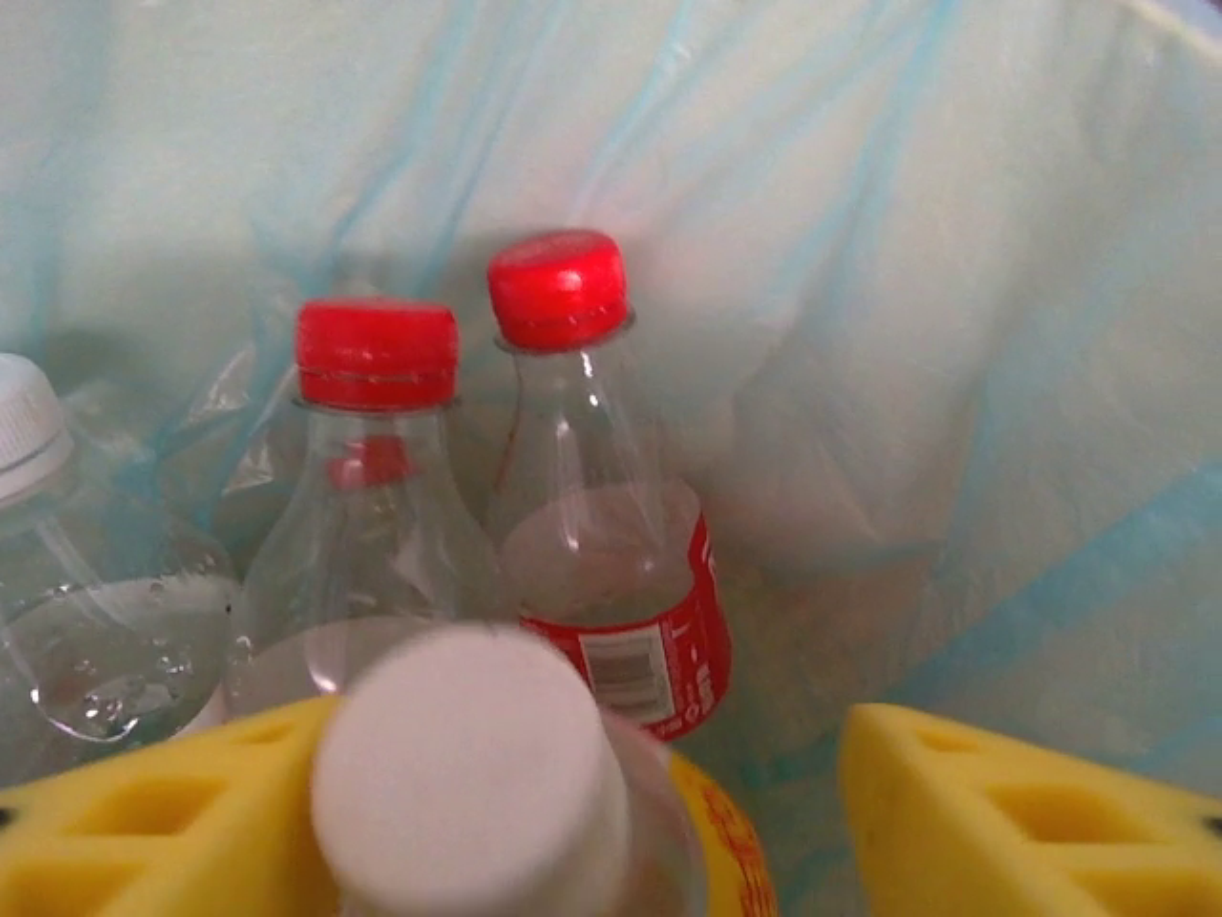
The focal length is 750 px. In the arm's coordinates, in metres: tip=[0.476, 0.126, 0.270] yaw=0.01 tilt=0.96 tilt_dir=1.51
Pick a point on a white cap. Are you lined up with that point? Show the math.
White cap: at (472, 791)
Going straight down, the gripper lands at: (604, 739)
Gap right in the picture: about -0.015 m
Gap up in the picture: about -0.008 m
Picture right, in the arm's axes = (cos(yaw), sin(yaw)) = (cos(0.01), sin(0.01)) = (1.000, 0.010)
Picture up, in the arm's axes = (-sin(yaw), cos(yaw)) = (-0.010, 1.000)
Move = gap right * picture right + gap up * picture up = -0.015 * (1.000, 0.010) + (-0.008) * (-0.010, 1.000) = (-0.015, -0.008) m
Goal = tip + move = (0.476, 0.126) + (-0.015, -0.008) = (0.461, 0.118) m
Distance to move = sqrt((-0.015)^2 + (-0.008)^2) = 0.017 m
Lined up (within 0.02 m)? 0.017 < 0.02, so yes
